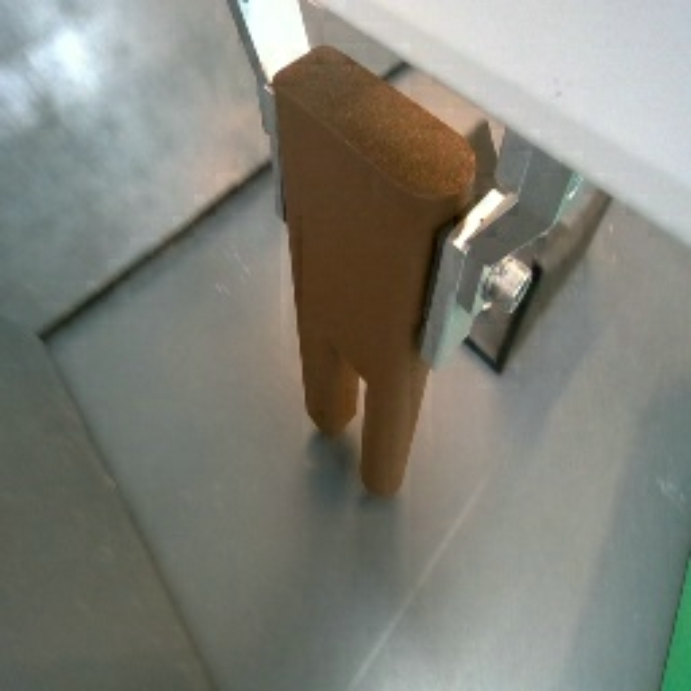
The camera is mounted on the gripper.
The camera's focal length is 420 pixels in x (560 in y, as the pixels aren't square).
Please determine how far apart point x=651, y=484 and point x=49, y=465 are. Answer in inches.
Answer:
about 12.9 in
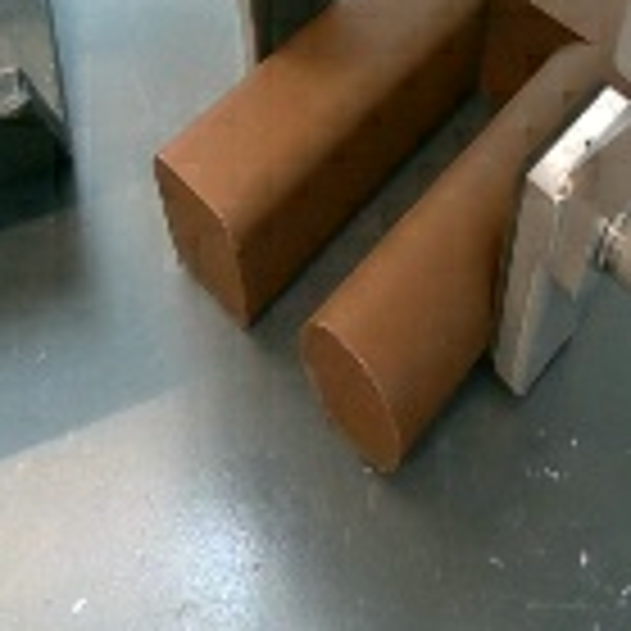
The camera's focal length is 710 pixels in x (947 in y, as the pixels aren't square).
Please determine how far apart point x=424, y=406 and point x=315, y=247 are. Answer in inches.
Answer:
about 1.6 in
